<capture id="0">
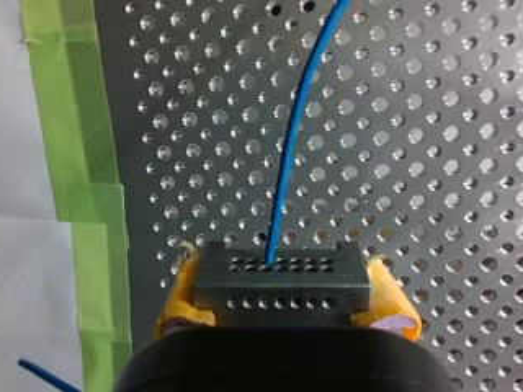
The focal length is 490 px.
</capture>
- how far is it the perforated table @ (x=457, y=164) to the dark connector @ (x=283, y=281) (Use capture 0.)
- 0.208 metres.
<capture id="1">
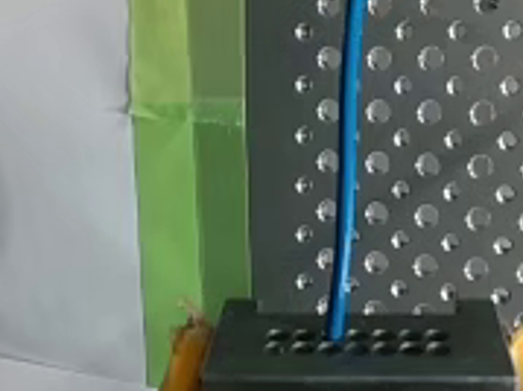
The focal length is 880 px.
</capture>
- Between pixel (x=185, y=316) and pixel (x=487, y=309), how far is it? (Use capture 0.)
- 0.245 metres.
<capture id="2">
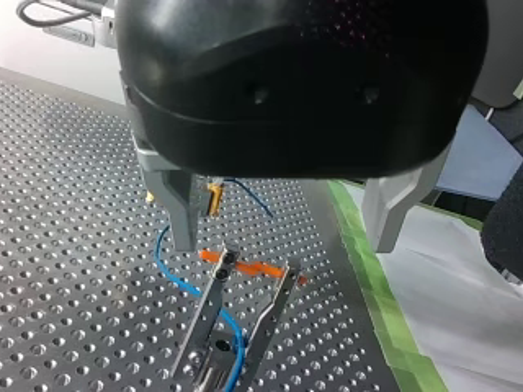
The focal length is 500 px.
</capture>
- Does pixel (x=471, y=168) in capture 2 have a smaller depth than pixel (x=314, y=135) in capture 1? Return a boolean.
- False
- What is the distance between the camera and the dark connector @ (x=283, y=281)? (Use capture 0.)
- 0.121 metres.
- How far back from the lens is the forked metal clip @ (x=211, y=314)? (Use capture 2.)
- 0.181 metres.
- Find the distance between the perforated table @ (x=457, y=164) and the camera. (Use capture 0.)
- 0.293 metres.
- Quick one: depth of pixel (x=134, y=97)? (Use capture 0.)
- 0.323 metres.
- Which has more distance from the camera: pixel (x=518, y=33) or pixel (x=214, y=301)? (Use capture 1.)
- Pixel (x=214, y=301).
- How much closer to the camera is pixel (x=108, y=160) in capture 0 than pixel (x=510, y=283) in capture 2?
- 0.444 metres.
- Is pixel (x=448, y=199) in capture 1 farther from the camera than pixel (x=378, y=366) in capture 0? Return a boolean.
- True
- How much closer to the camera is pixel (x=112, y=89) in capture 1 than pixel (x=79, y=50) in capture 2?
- 0.730 metres.
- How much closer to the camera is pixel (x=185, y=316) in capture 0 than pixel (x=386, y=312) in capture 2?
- 0.382 metres.
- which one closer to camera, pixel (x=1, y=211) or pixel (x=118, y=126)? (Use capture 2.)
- Pixel (x=1, y=211).
